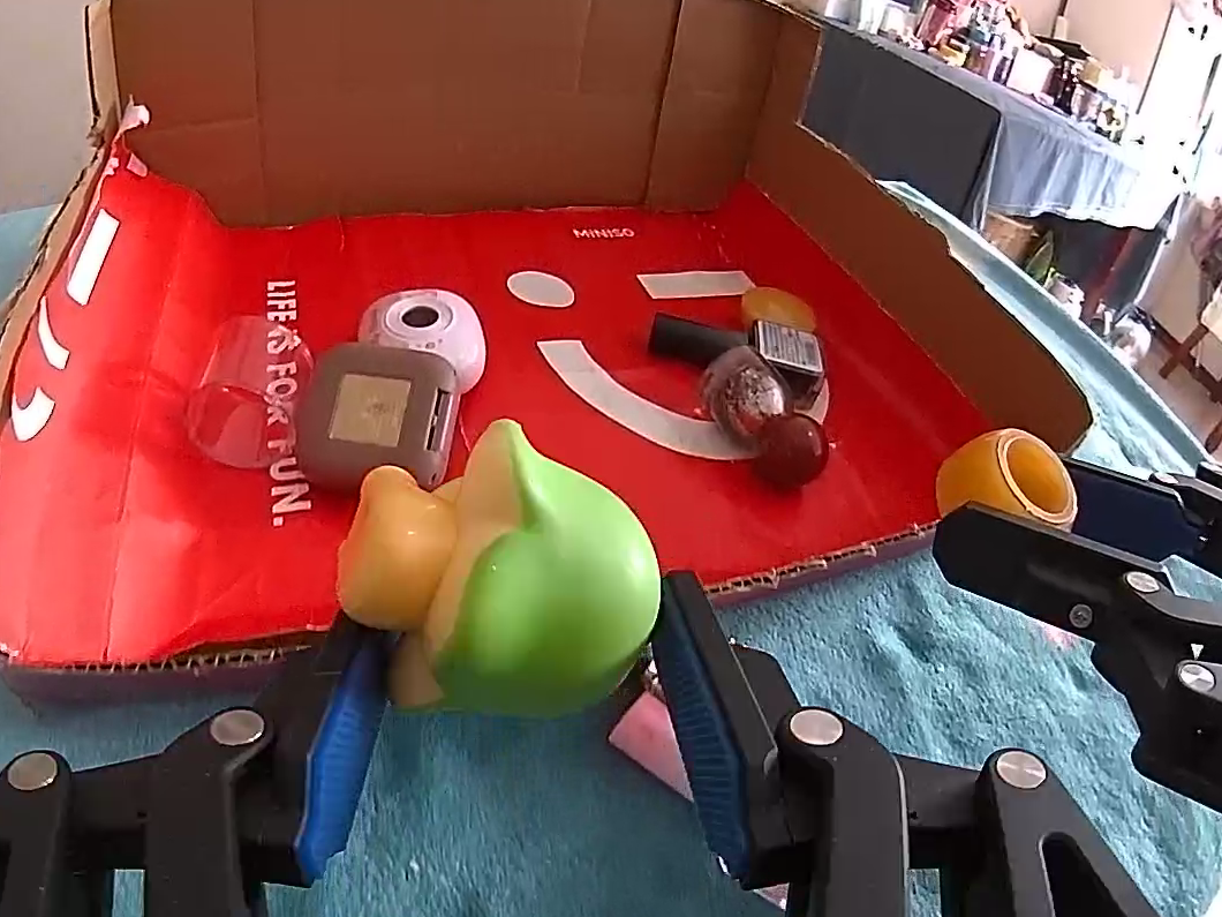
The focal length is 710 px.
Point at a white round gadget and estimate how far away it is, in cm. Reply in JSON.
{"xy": [425, 337], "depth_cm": 25.0}
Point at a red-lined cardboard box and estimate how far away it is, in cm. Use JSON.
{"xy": [126, 504], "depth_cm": 19.0}
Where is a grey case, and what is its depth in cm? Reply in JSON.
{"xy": [385, 418], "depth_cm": 21.7}
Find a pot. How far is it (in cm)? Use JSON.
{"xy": [1008, 481], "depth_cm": 12.6}
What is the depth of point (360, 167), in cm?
34.3
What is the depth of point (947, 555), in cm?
12.9
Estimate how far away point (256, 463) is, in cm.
22.6
